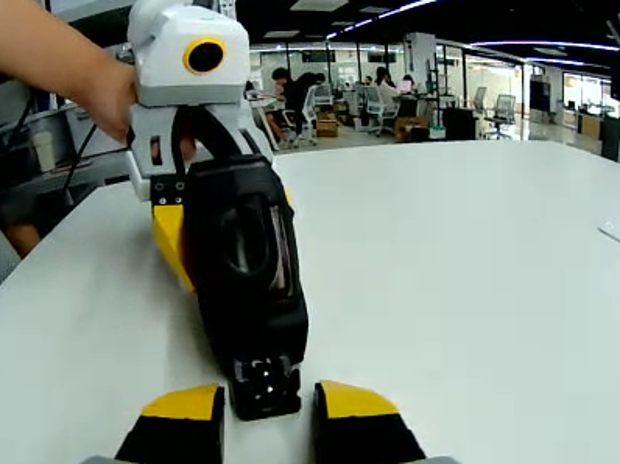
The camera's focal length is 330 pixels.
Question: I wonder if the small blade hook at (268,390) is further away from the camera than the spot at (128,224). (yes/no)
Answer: no

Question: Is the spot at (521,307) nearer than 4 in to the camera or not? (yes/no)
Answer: no

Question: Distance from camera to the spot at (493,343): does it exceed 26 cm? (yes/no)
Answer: no

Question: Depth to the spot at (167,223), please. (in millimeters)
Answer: 164 mm.

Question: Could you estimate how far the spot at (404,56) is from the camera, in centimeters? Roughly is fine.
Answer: 507 cm.

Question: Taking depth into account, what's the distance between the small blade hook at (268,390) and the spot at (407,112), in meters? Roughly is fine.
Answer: About 5.04 m.

